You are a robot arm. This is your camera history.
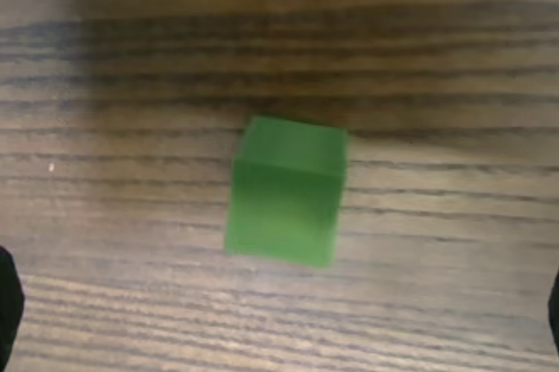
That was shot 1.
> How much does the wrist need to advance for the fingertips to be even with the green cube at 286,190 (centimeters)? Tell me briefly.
Looks like 2.5 cm.
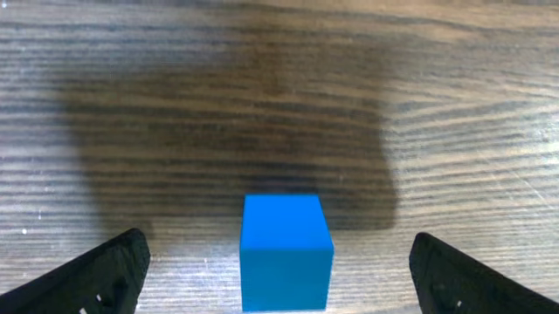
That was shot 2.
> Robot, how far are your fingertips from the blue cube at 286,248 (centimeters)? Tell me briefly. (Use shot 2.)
Estimated at 2.5 cm.
